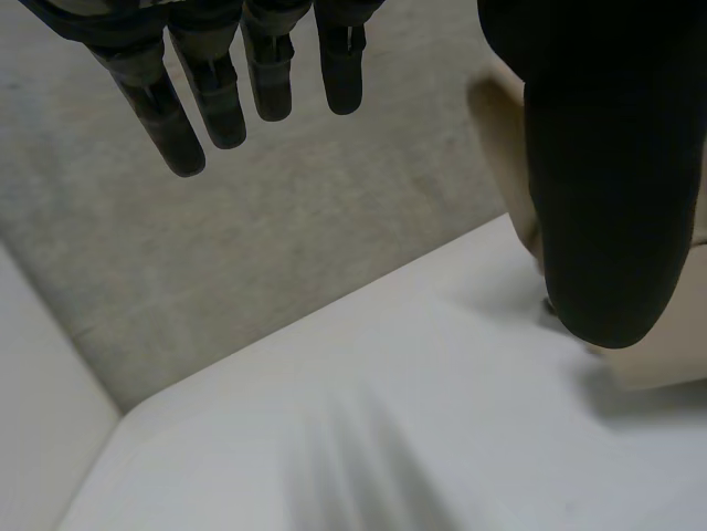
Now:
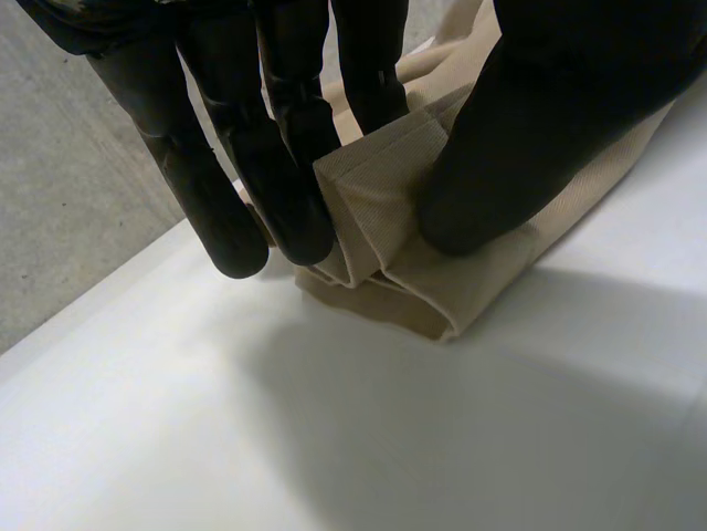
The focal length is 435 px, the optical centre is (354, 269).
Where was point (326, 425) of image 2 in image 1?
[579, 410]
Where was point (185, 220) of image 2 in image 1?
[441, 248]
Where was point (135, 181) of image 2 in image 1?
[416, 215]
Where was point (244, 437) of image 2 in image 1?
[522, 403]
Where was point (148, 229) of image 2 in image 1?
[415, 249]
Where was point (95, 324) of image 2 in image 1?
[389, 309]
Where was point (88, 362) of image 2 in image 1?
[394, 333]
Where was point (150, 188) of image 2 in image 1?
[424, 221]
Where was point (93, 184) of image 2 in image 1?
[391, 213]
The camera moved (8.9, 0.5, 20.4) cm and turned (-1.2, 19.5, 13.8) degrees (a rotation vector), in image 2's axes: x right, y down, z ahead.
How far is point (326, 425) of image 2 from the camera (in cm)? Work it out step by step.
Match in image 1: (579, 410)
Lens distortion: small
Corrected for the turn = (579, 410) rotated by (1.2, -19.5, -13.8) degrees = (436, 350)
Parallax in x = 436 − 326 = 110 px
Pixels from centre = 436 − 354 = 82 px
Depth = (focal length × move right − pixels from centre × move ahead) / parallax = (435 × 8.9 − 82 × 20.4) / 110 = (3871.5 − 1672.8) / 110 = 2198.7 / 110 = 20.0 cm
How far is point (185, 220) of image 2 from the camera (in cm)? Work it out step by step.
Match in image 1: (441, 248)
Lens distortion: small
Corrected for the turn = (441, 248) rotated by (1.2, -19.5, -13.8) degrees = (284, 237)
Parallax in x = 284 − 185 = 99 px
Pixels from centre = 284 − 354 = -70 px
Depth = (focal length × move right − pixels from centre × move ahead) / parallax = (435 × 8.9 − (-70) × 20.4) / 99 = (3871.5 − (-1428)) / 99 = 5299.5 / 99 = 53.5 cm
